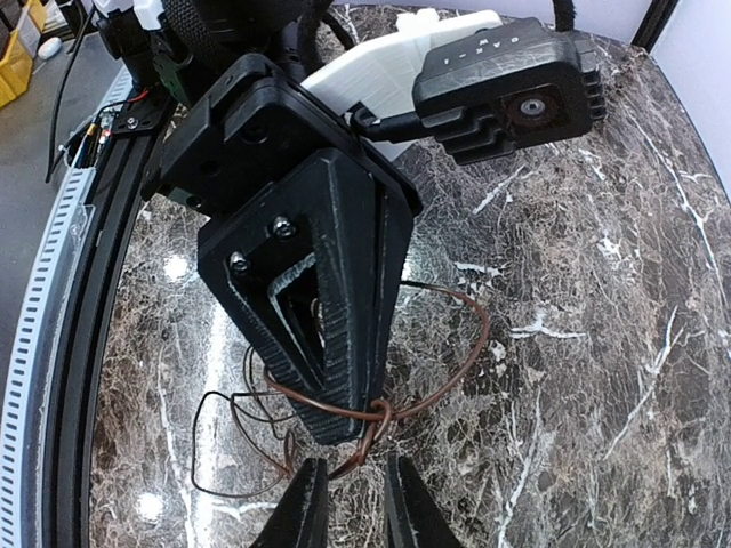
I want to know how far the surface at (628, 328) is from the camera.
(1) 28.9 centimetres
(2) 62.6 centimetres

1

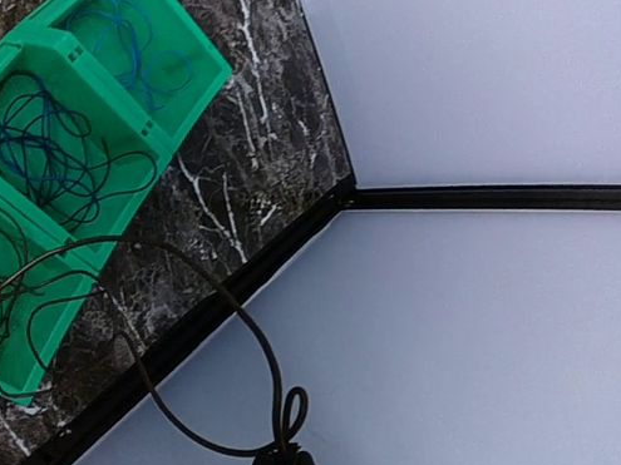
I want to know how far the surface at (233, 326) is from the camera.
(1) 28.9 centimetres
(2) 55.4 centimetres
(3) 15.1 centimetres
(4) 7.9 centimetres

2

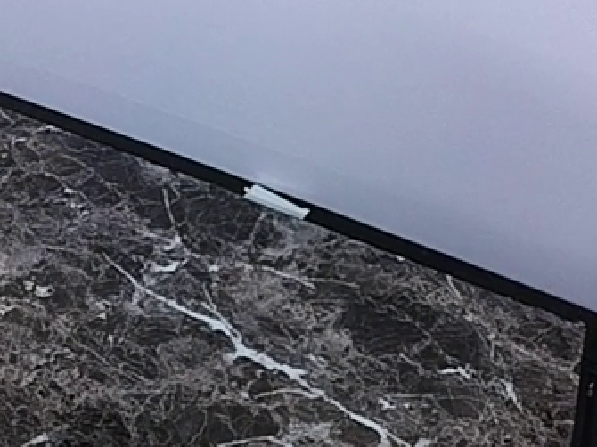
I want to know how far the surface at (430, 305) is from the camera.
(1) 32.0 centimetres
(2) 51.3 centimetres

2

